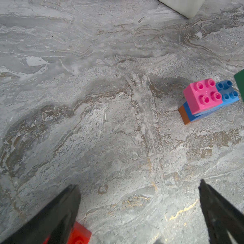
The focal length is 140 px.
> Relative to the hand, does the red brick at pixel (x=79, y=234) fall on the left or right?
Left
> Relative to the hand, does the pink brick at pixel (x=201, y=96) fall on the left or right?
Right
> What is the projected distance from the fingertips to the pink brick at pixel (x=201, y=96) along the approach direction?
9.1 cm
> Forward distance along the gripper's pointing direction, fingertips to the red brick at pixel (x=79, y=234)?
2.2 cm
